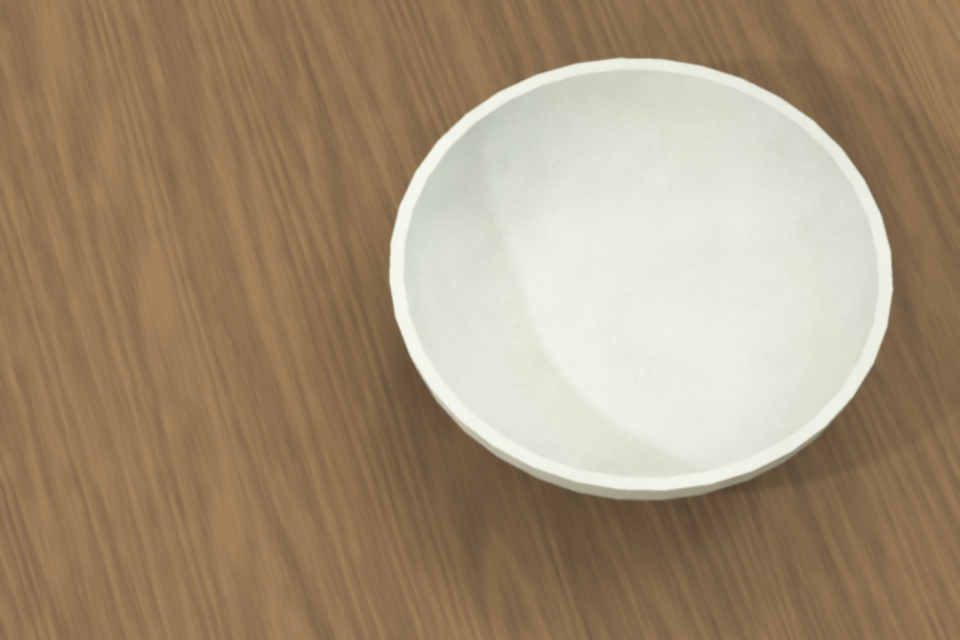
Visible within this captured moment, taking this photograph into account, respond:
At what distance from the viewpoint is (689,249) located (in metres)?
0.777

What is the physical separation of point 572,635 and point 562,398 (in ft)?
0.191

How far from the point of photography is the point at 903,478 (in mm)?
751

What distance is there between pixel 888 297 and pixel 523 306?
0.290 ft

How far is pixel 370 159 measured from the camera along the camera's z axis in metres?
0.793

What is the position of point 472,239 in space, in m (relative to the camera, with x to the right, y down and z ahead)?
(-0.002, -0.019, 0.767)

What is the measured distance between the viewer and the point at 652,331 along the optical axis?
30.13 inches

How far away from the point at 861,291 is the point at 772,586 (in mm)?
71

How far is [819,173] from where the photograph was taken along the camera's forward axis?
0.760m

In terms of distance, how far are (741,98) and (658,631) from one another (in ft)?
0.419

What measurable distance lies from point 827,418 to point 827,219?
6.2 cm

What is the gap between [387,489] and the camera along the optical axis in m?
0.749

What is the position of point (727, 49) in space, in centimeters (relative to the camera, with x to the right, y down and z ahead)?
(6.1, -6.7, 81.0)

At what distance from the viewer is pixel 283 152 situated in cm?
79.4

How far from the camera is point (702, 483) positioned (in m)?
0.711

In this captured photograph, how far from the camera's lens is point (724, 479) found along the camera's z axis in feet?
2.335

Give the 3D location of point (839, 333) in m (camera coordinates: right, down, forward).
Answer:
(0.083, 0.003, 0.750)
